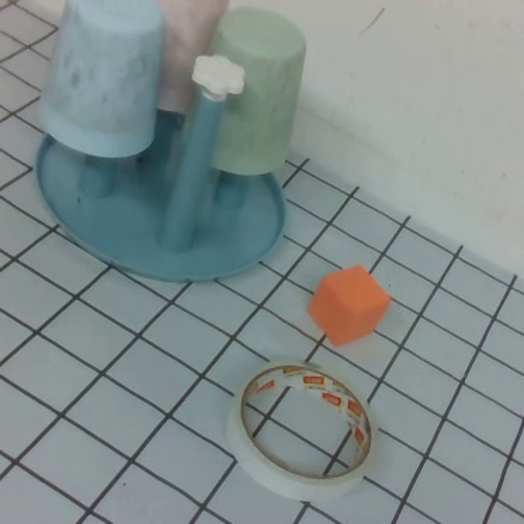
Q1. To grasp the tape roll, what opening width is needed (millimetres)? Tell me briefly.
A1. Close to 88 mm.

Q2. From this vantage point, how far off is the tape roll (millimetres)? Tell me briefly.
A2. Roughly 491 mm from the viewpoint.

